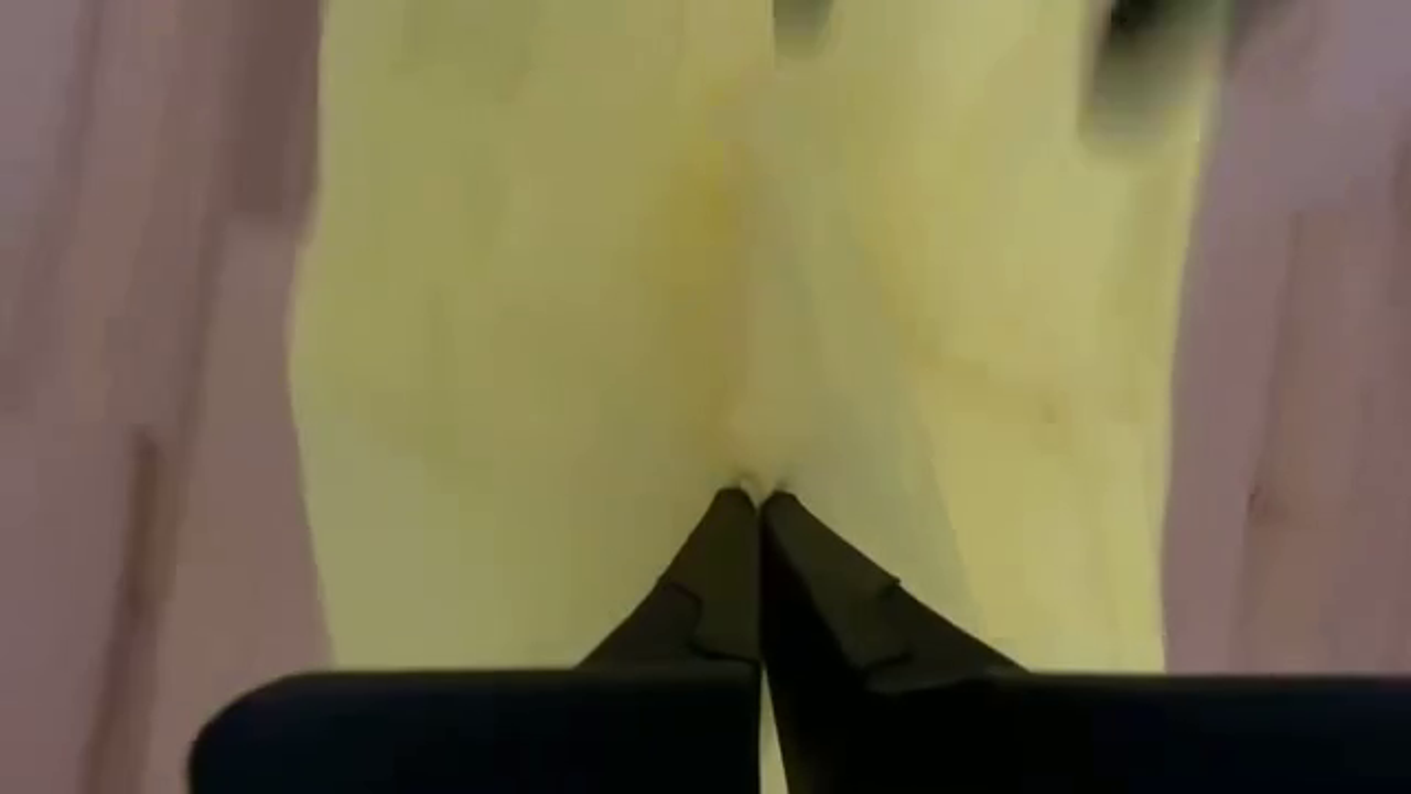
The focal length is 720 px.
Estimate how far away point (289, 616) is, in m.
0.169
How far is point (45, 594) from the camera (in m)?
0.156
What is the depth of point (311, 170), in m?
0.166
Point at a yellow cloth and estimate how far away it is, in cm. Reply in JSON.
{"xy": [702, 263], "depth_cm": 18.5}
